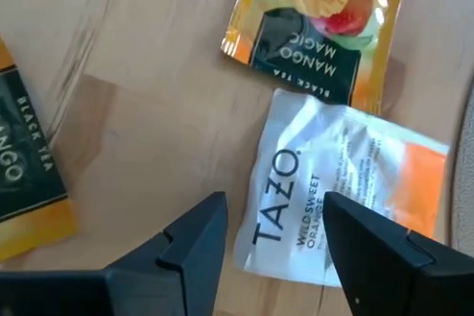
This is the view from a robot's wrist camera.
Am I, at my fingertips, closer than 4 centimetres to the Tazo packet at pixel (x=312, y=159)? Yep
